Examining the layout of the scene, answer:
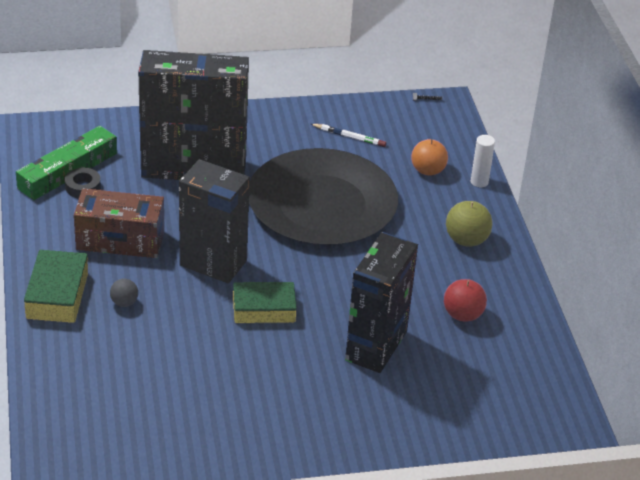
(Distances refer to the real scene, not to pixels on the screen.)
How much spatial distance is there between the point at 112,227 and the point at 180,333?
214 millimetres

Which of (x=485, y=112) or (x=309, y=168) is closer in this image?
(x=309, y=168)

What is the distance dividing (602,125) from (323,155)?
467mm

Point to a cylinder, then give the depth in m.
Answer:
(482,160), 2.567 m

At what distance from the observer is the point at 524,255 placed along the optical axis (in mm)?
2481

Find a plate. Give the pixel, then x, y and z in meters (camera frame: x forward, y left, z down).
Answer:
[323,196], at (2.559, -0.006, -0.072)

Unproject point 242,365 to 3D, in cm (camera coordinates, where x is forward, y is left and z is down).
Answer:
(226.2, 11.3, 18.3)

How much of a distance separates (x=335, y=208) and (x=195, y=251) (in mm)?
276

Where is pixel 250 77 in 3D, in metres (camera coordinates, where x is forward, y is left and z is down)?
(4.406, 0.197, -0.462)

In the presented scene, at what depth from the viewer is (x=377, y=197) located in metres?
2.554

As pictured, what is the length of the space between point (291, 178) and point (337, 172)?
0.079 metres

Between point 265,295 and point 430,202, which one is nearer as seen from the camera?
point 265,295

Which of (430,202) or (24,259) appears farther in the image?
(430,202)

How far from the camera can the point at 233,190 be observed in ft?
7.533

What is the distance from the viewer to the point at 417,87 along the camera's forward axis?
14.480 feet

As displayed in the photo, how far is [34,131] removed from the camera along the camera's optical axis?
104.51 inches

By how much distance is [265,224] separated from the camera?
247.2cm

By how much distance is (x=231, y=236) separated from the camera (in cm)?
233.5

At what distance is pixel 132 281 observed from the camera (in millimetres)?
2332
